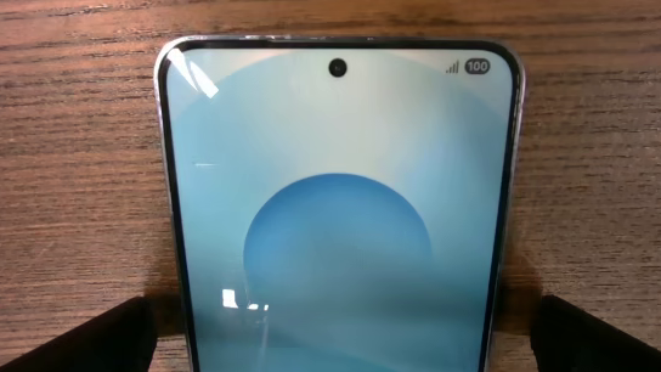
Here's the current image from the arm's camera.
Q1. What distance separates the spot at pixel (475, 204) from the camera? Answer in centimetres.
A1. It's roughly 8.0 centimetres from the lens.

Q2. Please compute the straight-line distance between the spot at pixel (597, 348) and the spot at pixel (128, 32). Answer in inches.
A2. Just about 4.4 inches.

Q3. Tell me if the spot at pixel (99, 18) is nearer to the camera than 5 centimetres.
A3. no

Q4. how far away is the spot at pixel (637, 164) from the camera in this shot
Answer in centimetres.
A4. That's 8.5 centimetres.

